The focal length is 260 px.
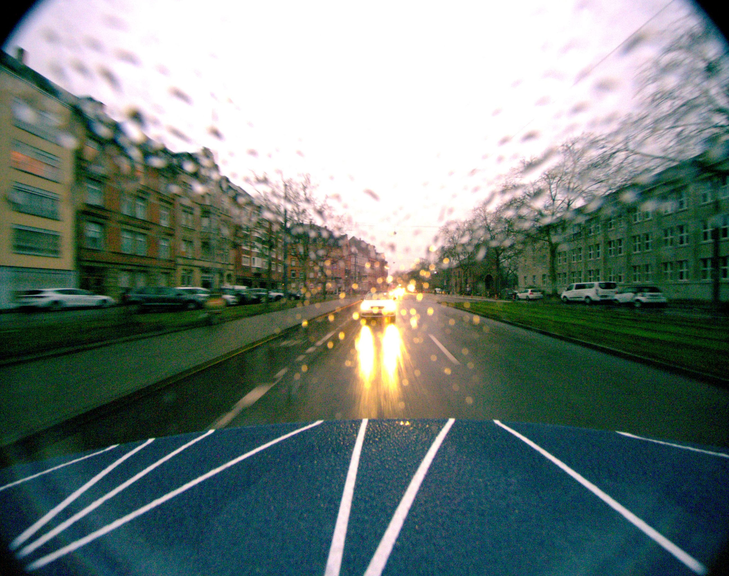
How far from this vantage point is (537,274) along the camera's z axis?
4952cm

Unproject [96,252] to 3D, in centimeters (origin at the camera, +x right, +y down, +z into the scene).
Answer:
(-2216, -316, 2109)

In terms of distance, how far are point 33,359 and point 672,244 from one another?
142ft

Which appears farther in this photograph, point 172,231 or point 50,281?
point 172,231

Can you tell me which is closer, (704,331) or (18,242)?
(704,331)

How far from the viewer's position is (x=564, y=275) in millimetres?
42183

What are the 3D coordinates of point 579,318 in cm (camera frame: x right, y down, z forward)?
(932, 121, 1116)

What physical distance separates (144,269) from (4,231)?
950 cm

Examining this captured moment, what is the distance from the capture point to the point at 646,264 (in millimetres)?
28706

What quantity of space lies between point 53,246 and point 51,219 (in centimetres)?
194

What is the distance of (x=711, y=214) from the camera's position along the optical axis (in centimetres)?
1872

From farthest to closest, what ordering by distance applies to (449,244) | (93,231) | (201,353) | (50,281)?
(449,244) → (93,231) → (50,281) → (201,353)

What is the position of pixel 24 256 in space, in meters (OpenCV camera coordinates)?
(-22.46, -2.28, 16.82)

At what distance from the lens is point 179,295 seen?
13952mm

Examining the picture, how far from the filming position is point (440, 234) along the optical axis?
6512cm

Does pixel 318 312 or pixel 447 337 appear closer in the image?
pixel 447 337

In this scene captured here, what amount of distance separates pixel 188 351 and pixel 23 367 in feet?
8.25

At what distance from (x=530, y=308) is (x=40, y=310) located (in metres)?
30.5

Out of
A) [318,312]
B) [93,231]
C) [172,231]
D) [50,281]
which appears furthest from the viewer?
[172,231]

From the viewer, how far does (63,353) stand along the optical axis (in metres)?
5.30

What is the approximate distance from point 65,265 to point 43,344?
2019 cm

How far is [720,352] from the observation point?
546 centimetres

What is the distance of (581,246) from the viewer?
126 feet
